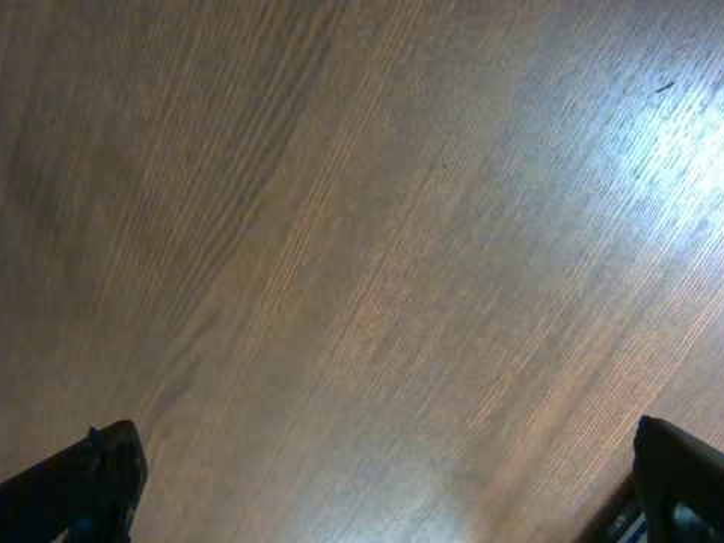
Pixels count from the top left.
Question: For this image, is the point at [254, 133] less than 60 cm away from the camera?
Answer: Yep

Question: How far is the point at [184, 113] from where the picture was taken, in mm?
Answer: 264 mm

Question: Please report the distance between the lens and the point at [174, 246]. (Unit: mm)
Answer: 289 mm

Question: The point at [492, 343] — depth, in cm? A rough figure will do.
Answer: 31 cm

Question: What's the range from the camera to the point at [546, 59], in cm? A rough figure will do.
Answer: 25 cm

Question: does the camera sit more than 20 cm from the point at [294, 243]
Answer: Yep

